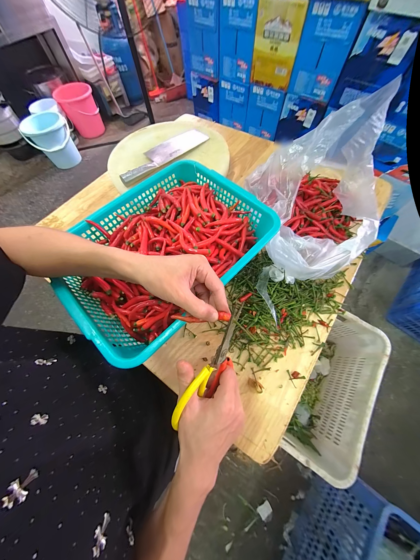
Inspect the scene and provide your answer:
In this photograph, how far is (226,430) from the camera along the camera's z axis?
239 millimetres

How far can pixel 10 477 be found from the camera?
0.148m

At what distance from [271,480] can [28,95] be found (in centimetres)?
344.4

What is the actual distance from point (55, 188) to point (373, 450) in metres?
2.890

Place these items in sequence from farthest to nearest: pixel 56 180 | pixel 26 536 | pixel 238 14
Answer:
pixel 56 180 → pixel 238 14 → pixel 26 536

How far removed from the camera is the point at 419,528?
0.539m

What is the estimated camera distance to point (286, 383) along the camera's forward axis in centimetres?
34.0

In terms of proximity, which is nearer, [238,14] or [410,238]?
[238,14]

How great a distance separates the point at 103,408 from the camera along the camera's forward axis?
25.1cm

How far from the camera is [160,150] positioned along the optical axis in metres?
0.572

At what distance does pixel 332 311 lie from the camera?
38.8 cm

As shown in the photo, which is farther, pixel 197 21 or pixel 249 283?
pixel 197 21

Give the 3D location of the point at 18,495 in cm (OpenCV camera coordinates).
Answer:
(-15.2, 17.1, 14.7)

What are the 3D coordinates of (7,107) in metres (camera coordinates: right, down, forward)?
(-1.750, -1.489, 1.593)

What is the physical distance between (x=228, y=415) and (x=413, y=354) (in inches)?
55.23

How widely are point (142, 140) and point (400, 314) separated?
1514 millimetres

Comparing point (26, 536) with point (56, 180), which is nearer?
point (26, 536)

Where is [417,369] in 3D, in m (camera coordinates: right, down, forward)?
(1.137, 0.490, 1.010)

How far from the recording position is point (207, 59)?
1.118 metres

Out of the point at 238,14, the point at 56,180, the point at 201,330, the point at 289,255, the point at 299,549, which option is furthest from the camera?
the point at 56,180

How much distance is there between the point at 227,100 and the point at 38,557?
174.7 centimetres

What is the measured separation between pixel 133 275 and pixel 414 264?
1.723m

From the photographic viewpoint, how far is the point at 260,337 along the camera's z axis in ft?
1.224
